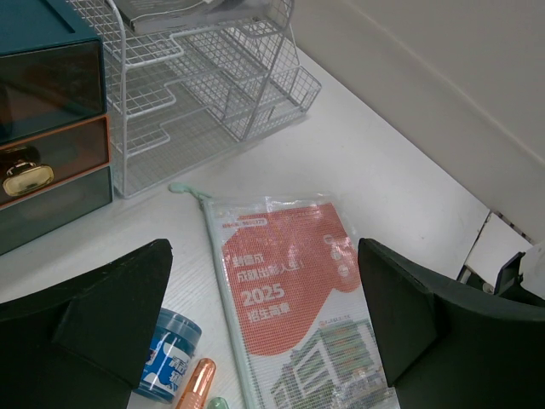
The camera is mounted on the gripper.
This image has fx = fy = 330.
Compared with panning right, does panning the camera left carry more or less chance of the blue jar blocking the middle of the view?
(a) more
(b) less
(a)
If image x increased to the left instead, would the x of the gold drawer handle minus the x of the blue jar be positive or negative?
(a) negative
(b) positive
(b)
